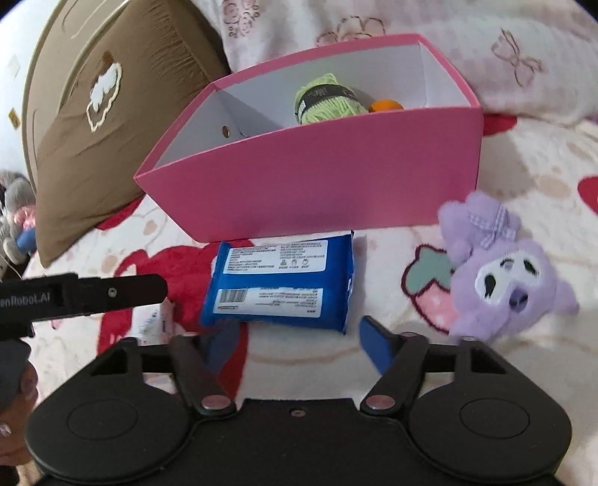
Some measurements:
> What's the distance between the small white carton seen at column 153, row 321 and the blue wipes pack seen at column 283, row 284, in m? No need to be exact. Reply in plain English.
The distance from the small white carton seen at column 153, row 321 to the blue wipes pack seen at column 283, row 284 is 0.14 m.
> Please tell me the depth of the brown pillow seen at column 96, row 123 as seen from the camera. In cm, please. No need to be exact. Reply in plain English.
The camera is separated from the brown pillow seen at column 96, row 123 by 37 cm.
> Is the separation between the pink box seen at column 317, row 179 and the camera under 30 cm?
yes
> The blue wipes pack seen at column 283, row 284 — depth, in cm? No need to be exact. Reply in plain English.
In this image, the depth of the blue wipes pack seen at column 283, row 284 is roughly 21 cm.
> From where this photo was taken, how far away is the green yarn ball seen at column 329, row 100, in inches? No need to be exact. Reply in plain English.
The range from the camera to the green yarn ball seen at column 329, row 100 is 10 in.
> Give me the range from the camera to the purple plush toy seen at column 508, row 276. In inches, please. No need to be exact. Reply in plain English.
From where the picture was taken, the purple plush toy seen at column 508, row 276 is about 5 in away.
